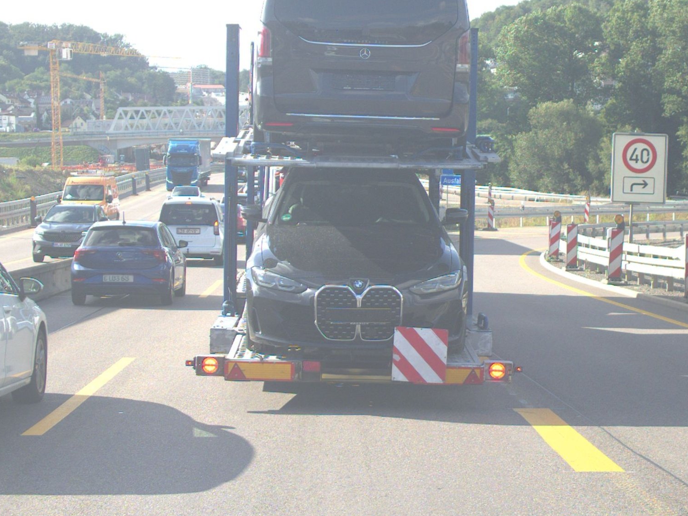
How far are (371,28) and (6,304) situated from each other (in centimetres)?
371

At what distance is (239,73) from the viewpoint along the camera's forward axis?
15.7m

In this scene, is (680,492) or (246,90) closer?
(680,492)

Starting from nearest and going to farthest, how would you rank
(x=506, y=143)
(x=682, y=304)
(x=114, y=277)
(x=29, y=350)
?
1. (x=29, y=350)
2. (x=506, y=143)
3. (x=114, y=277)
4. (x=682, y=304)

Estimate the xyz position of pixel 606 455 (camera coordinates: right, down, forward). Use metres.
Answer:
(1.76, 1.32, 10.52)

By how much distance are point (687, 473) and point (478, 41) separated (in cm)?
448

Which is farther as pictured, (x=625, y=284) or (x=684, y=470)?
(x=625, y=284)

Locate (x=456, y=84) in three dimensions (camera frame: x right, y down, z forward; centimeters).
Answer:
(92, -141, 1284)

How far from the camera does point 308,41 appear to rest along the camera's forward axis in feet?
41.8

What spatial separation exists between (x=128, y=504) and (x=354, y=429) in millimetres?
3517

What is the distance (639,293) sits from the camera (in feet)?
102

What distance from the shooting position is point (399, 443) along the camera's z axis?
1099 centimetres

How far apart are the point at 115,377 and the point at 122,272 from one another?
35.6 ft

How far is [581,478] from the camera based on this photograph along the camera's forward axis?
9545 mm

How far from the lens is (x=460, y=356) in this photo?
12.0 m

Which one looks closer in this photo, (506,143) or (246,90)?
(506,143)

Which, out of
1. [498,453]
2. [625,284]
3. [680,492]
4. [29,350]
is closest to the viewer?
[680,492]

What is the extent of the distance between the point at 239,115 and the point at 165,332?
592cm

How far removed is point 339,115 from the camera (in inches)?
506

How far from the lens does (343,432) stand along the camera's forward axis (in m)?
11.7

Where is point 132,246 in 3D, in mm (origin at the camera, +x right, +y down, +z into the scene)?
(-3480, -180, 25799)

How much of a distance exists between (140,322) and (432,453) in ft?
41.3

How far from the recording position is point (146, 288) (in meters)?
25.9
